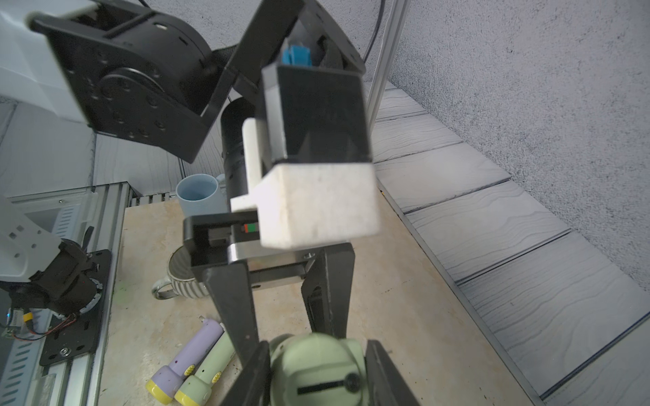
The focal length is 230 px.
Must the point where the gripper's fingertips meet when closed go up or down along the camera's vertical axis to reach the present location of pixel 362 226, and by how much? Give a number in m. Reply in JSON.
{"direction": "up", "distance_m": 0.048}

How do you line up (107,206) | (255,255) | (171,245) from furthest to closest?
(107,206) → (171,245) → (255,255)

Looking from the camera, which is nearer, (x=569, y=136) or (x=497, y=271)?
(x=569, y=136)

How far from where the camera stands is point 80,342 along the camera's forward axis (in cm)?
38.2

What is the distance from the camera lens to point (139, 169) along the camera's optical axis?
0.584m

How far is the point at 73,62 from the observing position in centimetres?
12.3

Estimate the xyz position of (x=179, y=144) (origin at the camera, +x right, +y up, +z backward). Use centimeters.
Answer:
(-9.5, 4.5, -15.2)

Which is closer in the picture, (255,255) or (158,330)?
(255,255)

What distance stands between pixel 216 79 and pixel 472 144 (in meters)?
0.533

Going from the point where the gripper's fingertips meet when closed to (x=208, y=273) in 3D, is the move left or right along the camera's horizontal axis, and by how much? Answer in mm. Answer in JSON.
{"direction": "left", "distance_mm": 56}

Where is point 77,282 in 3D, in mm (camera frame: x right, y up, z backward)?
(-407, -102, -378)

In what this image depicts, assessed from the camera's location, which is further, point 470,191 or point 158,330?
point 470,191

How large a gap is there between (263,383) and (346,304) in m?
0.070

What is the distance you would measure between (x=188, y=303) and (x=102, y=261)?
0.665ft

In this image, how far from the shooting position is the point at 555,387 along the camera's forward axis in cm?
39.7

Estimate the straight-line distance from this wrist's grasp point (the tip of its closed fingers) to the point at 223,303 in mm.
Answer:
52

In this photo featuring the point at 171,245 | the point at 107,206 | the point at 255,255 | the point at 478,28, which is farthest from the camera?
the point at 107,206

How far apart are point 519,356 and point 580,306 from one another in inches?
5.69

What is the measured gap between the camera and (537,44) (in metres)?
0.363

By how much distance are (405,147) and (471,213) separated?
245mm

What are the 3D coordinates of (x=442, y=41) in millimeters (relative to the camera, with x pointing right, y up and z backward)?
(266, 356, -497)

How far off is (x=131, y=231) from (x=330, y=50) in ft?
2.014

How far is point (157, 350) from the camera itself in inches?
15.73

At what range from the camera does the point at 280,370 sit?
0.262 feet

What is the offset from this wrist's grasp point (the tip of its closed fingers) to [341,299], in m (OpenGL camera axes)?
(0.011, 0.005, -0.037)

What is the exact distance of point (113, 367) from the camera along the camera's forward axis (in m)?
0.377

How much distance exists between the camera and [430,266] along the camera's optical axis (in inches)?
22.53
